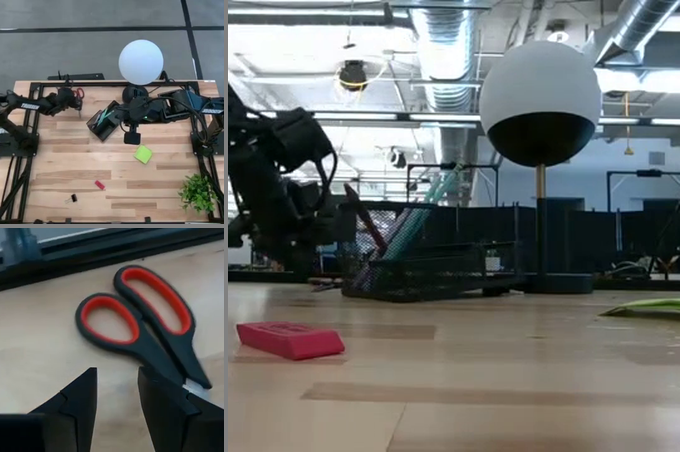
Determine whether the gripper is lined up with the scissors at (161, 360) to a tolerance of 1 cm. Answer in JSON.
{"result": false}
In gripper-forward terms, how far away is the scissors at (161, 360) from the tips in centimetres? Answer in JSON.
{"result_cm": 2.0}
